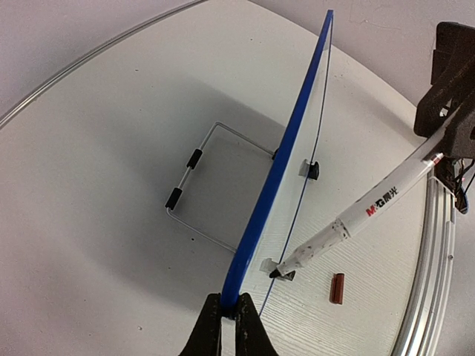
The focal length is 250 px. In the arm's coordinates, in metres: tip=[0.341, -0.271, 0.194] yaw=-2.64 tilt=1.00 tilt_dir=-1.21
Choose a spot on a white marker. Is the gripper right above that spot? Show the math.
White marker: pixel (408, 173)
Going straight down, the gripper lands at: (231, 301)
Offset right in the picture ≈ 0.058 m
Offset up in the picture ≈ 0.037 m
Picture right, in the arm's axes = (cos(yaw), sin(yaw)) = (cos(-2.64), sin(-2.64)) = (-0.877, -0.481)
Picture up, in the arm's axes = (-sin(yaw), cos(yaw)) = (0.481, -0.877)
Move = offset right × picture right + offset up × picture up = 0.058 × (-0.877, -0.481) + 0.037 × (0.481, -0.877) = (-0.033, -0.060) m
Target = tip + move = (0.341, -0.271) + (-0.033, -0.060) = (0.308, -0.331) m
Distance to move = √((-0.033)² + (-0.060)²) = 0.068 m
Lined up (within 0.02 m)? 0.068 ≥ 0.02, so no
